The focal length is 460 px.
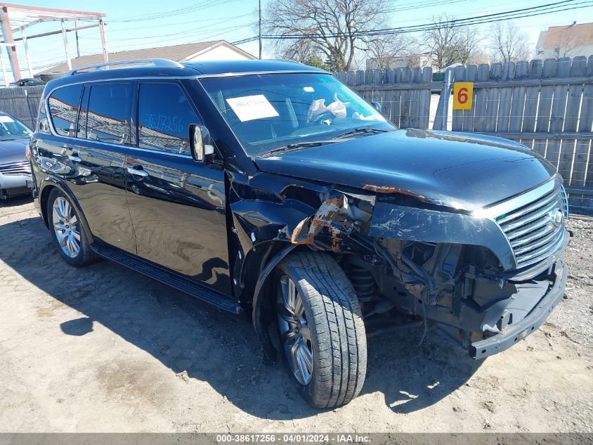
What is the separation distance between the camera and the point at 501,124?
7.82 metres

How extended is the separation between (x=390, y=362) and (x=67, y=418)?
2.18 metres

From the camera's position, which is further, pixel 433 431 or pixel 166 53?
pixel 166 53

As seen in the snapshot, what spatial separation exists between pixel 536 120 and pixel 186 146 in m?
6.37

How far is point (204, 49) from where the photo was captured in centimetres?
3304

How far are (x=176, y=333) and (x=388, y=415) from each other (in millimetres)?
1904

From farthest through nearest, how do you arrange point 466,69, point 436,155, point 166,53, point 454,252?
point 166,53 > point 466,69 > point 436,155 > point 454,252

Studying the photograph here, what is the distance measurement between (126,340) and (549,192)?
3.34 m

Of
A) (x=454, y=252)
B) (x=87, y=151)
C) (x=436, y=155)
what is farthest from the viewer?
(x=87, y=151)

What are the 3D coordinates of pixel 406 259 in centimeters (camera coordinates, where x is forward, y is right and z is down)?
(246, 59, 20)

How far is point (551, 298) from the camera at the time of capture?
279 centimetres

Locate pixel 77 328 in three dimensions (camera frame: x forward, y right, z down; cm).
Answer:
(402, -192, 93)

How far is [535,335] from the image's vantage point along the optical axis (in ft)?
11.6

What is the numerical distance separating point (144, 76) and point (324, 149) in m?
1.75

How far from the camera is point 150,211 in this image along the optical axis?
3.79 meters

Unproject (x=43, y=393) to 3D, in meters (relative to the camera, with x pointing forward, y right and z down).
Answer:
(3.19, -1.76, 1.19)

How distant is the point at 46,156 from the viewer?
5252 mm

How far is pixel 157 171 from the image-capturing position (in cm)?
361

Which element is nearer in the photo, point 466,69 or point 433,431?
point 433,431

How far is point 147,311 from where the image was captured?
4.26 meters

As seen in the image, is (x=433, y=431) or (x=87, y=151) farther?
(x=87, y=151)

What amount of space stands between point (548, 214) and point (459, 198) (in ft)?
2.55

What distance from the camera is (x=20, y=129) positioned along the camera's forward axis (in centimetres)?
1038
